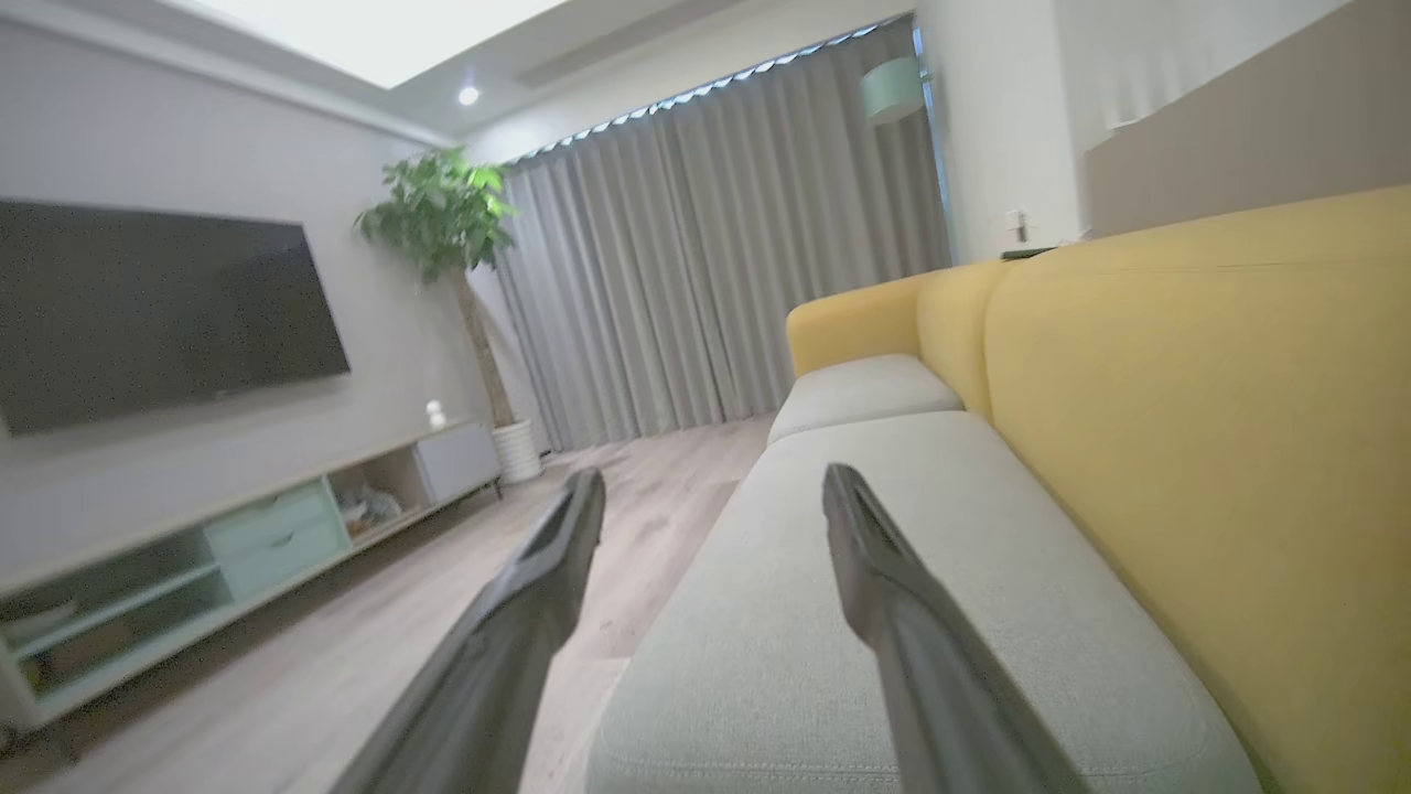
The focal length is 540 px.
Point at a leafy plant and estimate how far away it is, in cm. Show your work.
Position in the image: (438, 222)
Opposite edges: (384, 168), (496, 250)
Span in pixels = sqrt((496 - 384)**2 + (250 - 168)**2) = 139 px
Real span ~ 74.9 cm
Depth = focal length * real span / span in pixels = 540 * 74.9 / 139 = 291.0 cm
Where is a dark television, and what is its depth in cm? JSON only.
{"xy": [163, 307], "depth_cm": 186.8}
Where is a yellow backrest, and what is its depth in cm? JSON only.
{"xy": [1197, 343], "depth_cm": 46.5}
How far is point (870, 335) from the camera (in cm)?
254.0
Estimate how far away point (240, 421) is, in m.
2.154
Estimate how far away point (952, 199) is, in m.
2.837
